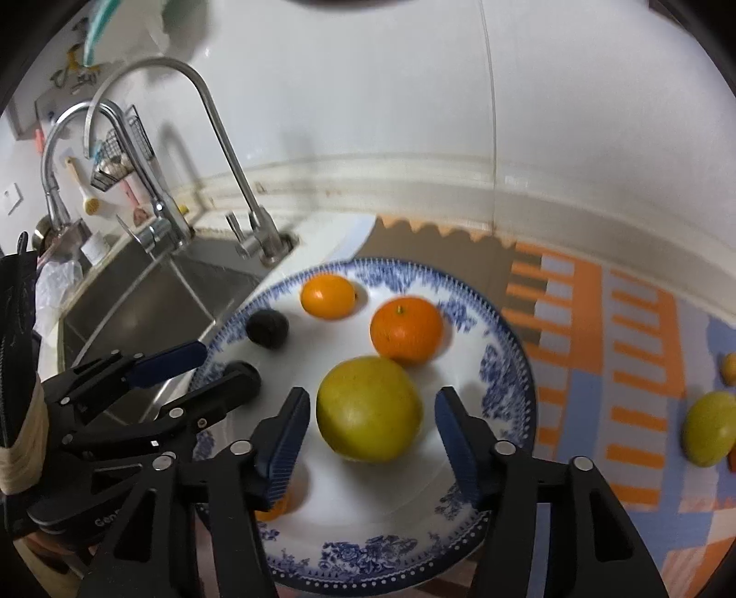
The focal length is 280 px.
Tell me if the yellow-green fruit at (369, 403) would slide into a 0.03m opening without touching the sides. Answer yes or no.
No.
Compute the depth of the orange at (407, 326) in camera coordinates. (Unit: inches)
About 5.7in.
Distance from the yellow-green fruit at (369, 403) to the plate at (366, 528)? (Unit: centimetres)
About 6.4cm.
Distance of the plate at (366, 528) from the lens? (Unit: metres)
About 0.103m.
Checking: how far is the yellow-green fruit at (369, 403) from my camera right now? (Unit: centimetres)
About 10.3cm.
